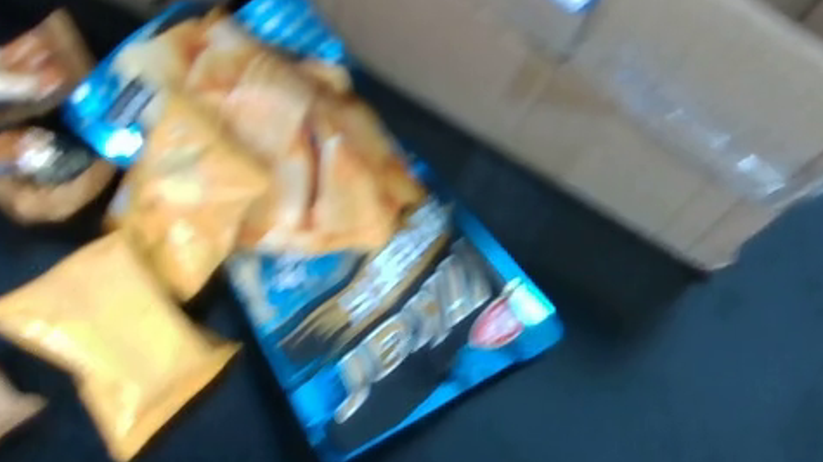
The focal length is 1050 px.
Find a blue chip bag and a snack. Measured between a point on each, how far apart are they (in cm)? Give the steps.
Blue chip bag: at (375, 334), depth ≈ 48.0 cm
Snack: at (94, 314), depth ≈ 46.7 cm
Difference across the image ≈ 12.2 cm
Depth difference = 48.0 - 46.7 = 1.3 cm
Straight-line distance = √(difference across the image² + depth difference²) = √(12.2² + 1.3²) = 12.3 cm
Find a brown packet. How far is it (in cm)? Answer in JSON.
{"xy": [12, 83], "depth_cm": 50.0}
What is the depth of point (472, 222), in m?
0.559
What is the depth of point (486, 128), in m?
0.584
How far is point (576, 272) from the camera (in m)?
0.581
